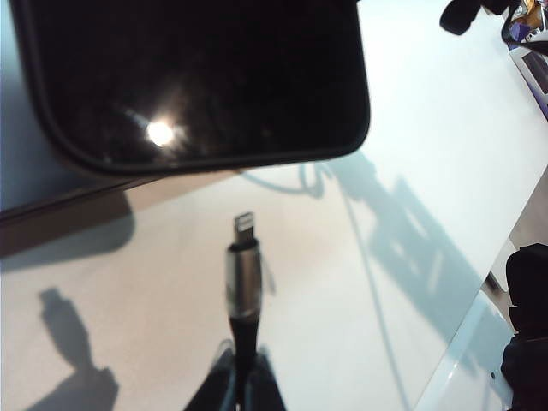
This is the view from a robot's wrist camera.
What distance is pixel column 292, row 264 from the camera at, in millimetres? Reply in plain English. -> It's roughly 231 mm from the lens.
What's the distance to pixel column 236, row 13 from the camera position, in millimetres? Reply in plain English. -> I'd say 88 mm.
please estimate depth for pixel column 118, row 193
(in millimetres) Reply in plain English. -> 177 mm, roughly.
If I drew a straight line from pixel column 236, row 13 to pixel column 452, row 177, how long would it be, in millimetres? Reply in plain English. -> Around 392 mm.
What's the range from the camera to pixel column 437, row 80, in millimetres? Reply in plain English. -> That's 513 mm.
